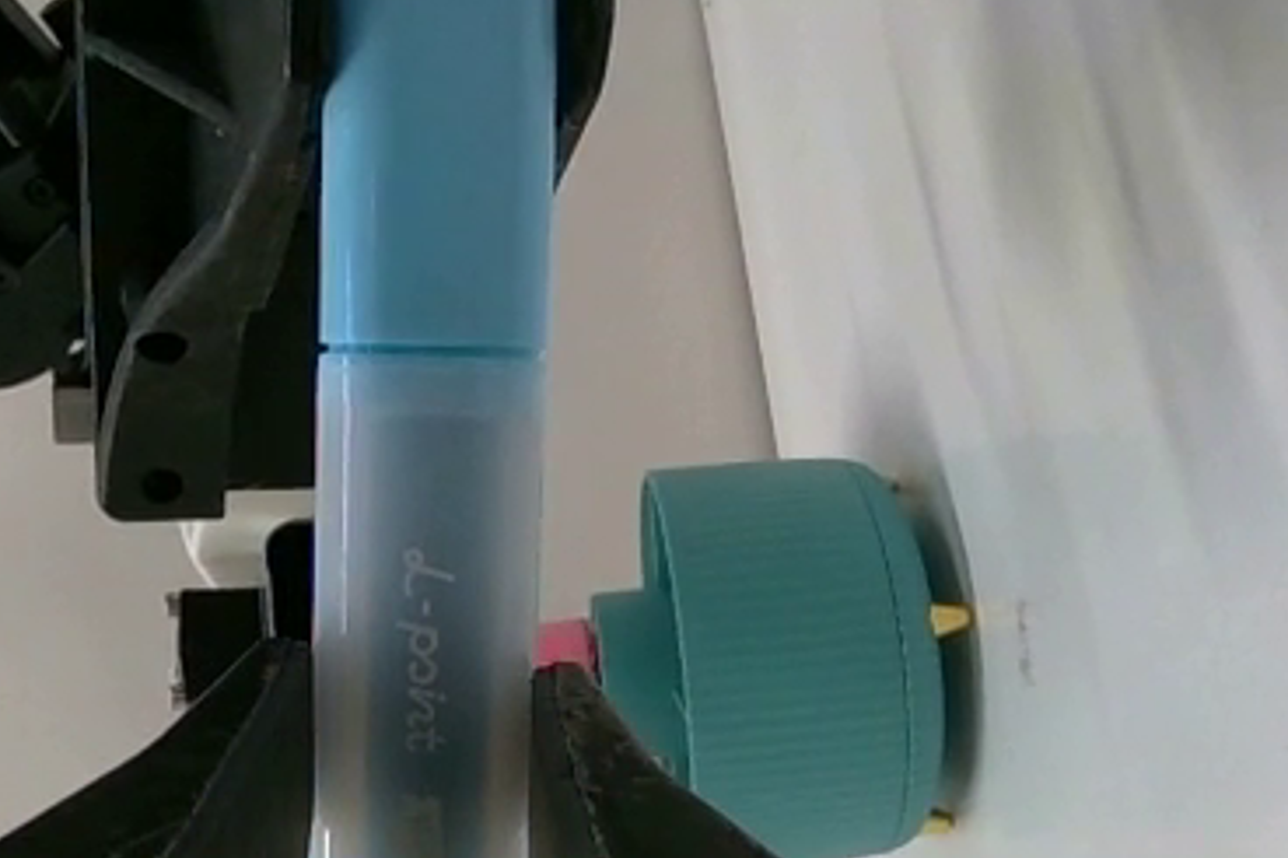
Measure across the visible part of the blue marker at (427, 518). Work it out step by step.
Physical span ≈ 2.3 cm
Opposite edges: (315, 516), (536, 520)
Span in pixels = √((536 - 315)² + (520 - 516)²) = 221 px
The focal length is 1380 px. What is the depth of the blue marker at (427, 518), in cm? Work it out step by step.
Depth = focal length · physical span / span in pixels = 1380 · 2.3 / 221 = 14.4 cm
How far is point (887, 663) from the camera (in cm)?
43.7
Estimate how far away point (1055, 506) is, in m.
0.36
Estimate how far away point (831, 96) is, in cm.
56.1
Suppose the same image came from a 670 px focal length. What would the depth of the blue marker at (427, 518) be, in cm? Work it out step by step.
Depth = focal length · physical span / span in pixels = 670 · 2.3 / 221 = 7.0 cm
